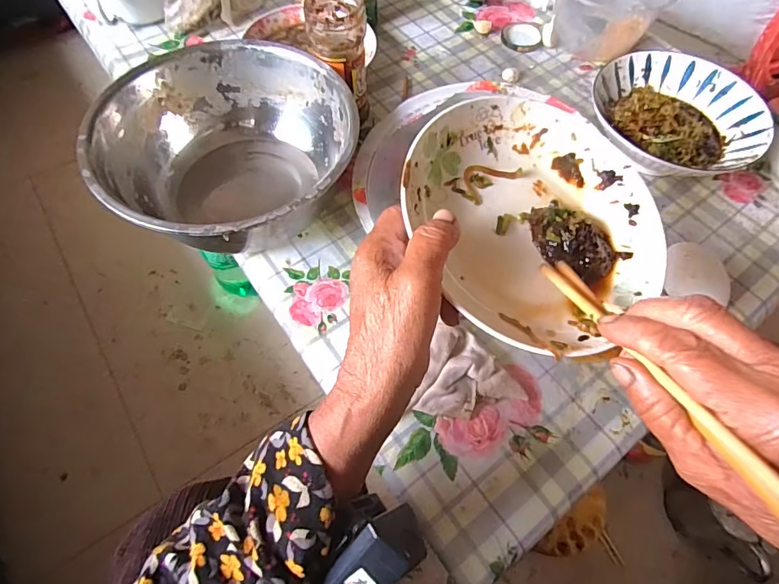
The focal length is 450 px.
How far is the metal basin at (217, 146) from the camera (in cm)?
47.5
